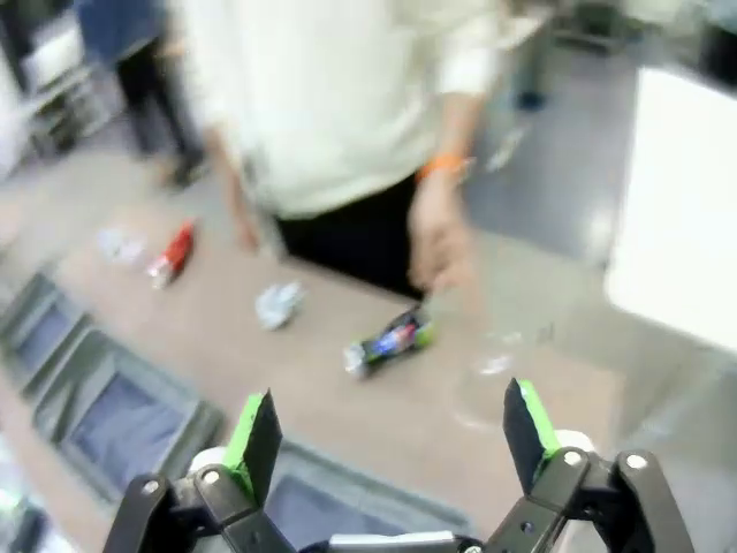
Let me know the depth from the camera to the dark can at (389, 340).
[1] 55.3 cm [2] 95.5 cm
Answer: 1
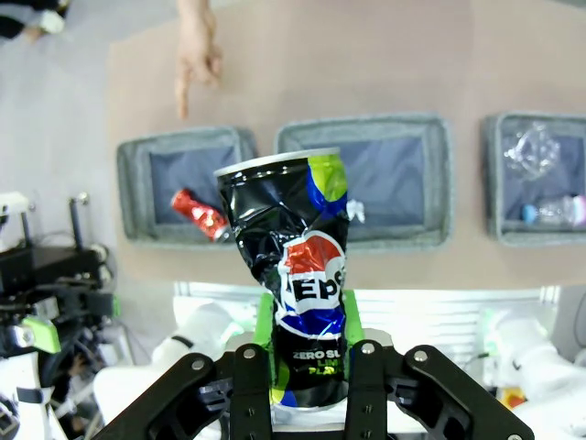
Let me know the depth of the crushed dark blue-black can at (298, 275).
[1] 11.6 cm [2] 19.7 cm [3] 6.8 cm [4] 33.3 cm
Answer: 1
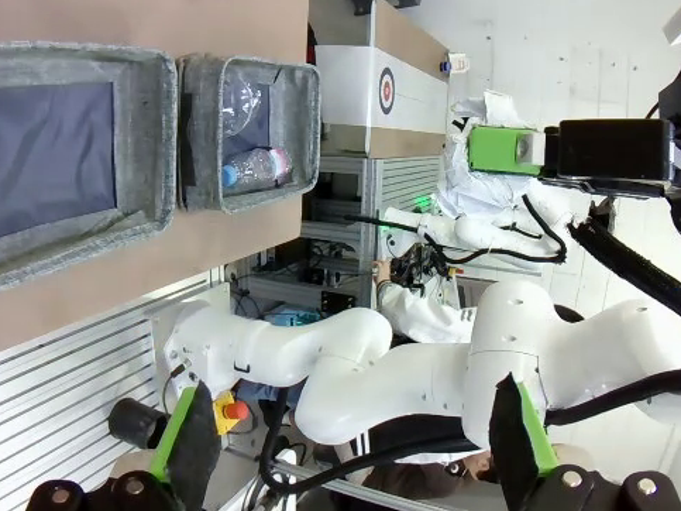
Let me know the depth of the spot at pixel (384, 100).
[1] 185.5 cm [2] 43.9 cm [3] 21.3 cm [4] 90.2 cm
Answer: 1
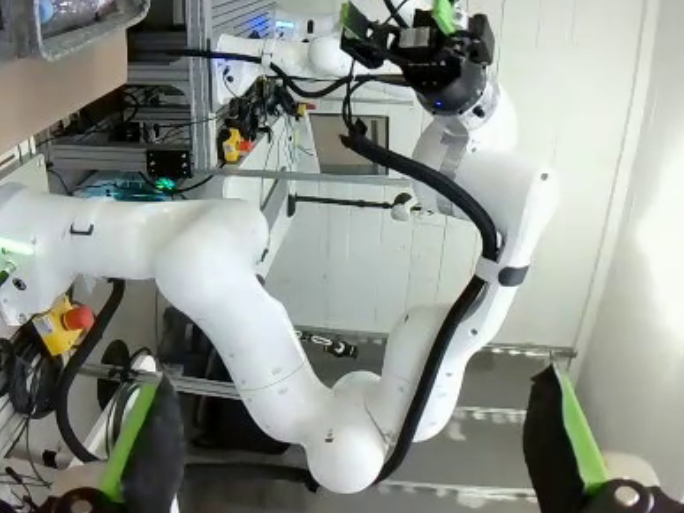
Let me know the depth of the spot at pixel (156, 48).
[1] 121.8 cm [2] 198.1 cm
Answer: 2
